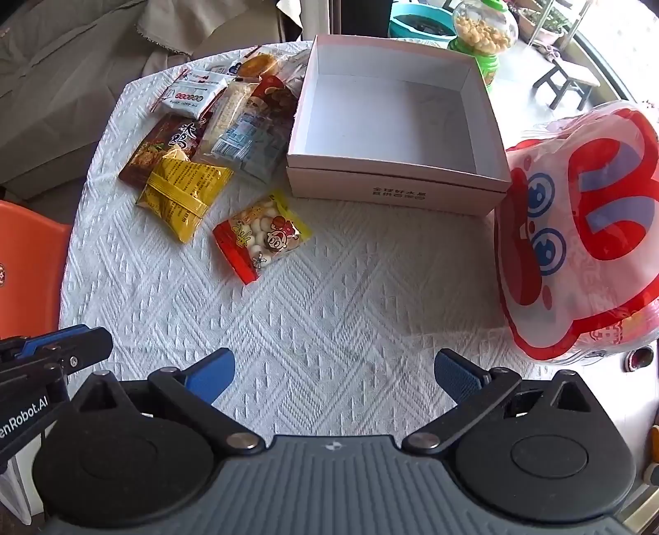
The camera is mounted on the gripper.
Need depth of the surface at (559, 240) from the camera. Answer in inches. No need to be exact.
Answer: 7 in
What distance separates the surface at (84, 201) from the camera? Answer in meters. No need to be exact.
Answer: 0.30 m
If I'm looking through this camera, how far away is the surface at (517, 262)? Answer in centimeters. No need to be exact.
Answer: 23 cm
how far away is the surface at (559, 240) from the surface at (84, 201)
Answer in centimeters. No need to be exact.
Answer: 52 cm
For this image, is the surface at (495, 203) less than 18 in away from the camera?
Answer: yes
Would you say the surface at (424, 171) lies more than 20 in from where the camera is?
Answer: no
